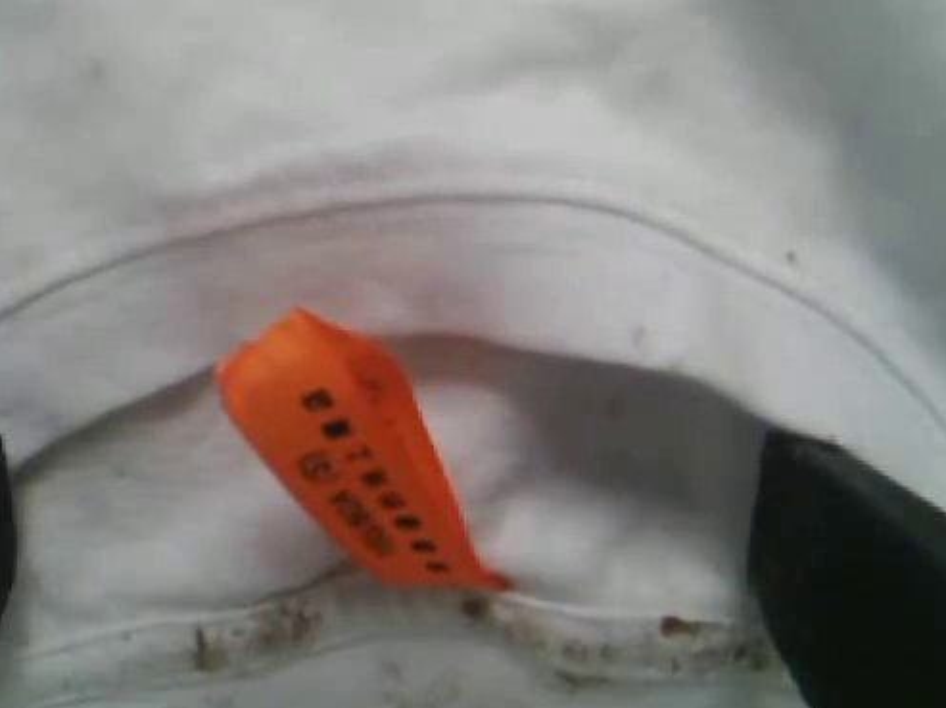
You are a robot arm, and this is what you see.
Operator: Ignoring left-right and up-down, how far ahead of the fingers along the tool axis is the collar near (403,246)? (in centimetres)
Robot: 0.7 cm
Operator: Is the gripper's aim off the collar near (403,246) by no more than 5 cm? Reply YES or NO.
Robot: YES
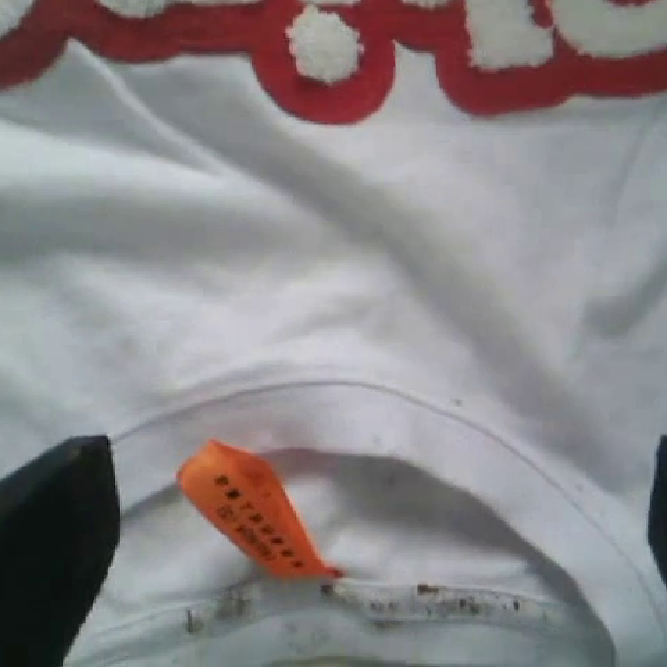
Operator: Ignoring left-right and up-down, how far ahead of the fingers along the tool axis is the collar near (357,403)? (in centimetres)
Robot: 6.1 cm
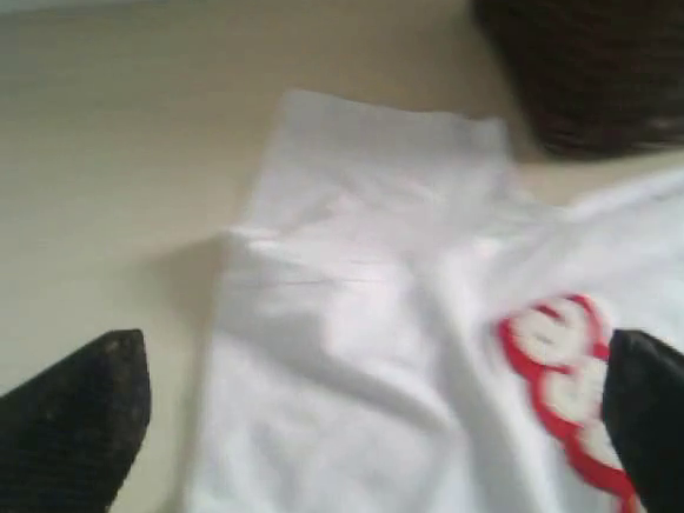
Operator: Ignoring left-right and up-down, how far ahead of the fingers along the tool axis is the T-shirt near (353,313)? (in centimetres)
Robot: 19.4 cm
